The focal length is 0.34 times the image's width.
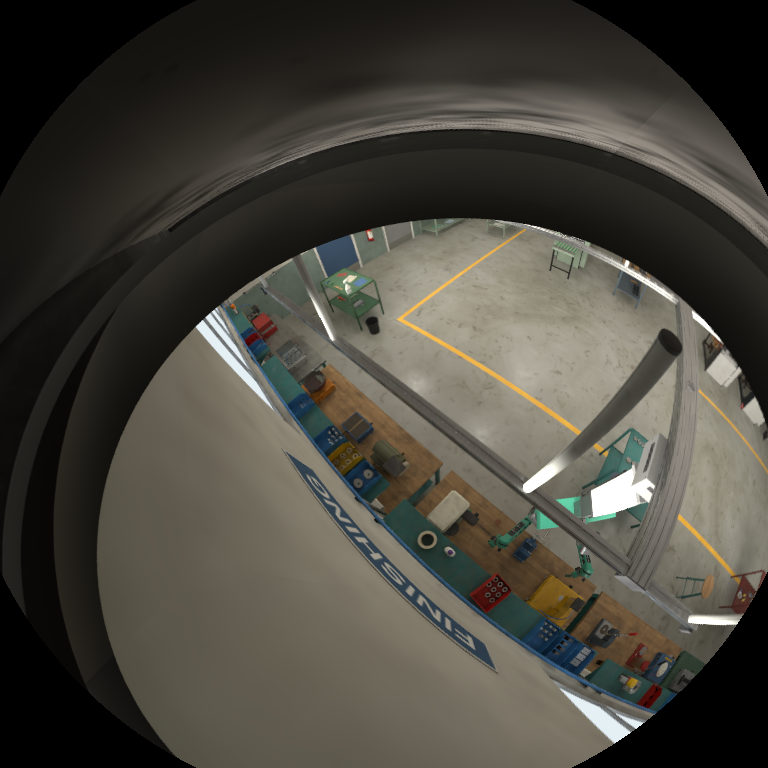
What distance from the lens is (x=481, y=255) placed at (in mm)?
5680

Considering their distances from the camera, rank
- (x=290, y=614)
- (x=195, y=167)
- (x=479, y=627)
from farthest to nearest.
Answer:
1. (x=479, y=627)
2. (x=195, y=167)
3. (x=290, y=614)

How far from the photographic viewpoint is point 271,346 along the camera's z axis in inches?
149.00

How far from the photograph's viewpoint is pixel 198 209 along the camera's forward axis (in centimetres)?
307.4

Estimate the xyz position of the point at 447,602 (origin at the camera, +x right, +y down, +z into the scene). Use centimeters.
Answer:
(27.1, 93.1, 79.6)

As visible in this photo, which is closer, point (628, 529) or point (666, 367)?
point (666, 367)

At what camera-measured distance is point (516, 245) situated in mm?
5783

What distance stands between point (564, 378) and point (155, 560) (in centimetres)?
439.7

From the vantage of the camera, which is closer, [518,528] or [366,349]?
[518,528]

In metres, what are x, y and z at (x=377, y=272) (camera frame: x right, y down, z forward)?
(-0.162, -2.773, 6.000)

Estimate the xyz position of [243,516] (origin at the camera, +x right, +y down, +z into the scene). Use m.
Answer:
(-0.197, 0.186, 0.291)

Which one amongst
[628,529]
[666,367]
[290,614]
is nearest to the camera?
[666,367]

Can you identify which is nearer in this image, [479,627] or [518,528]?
[479,627]

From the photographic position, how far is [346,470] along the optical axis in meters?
1.688

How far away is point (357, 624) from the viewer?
0.260 m

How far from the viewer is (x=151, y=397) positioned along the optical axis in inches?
10.33

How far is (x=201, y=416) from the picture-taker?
40.2 centimetres

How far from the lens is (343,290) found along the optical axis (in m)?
4.354

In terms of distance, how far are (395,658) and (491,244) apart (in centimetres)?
773.4

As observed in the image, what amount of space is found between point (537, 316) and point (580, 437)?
4.816 meters

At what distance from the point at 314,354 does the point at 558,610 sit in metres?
3.885

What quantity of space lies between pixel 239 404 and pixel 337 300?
472.1 cm

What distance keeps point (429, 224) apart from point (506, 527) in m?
8.097
